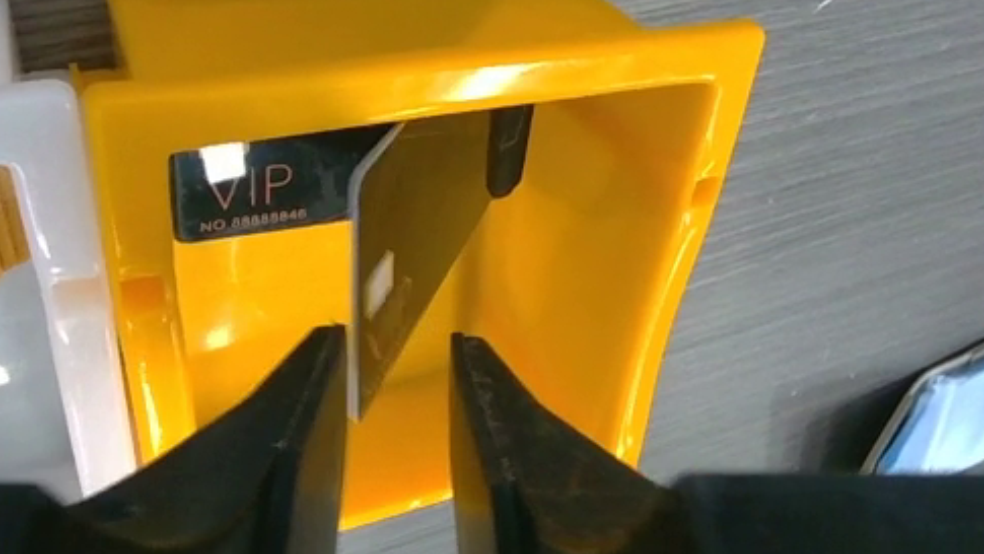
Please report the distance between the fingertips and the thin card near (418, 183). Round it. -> about 4 cm
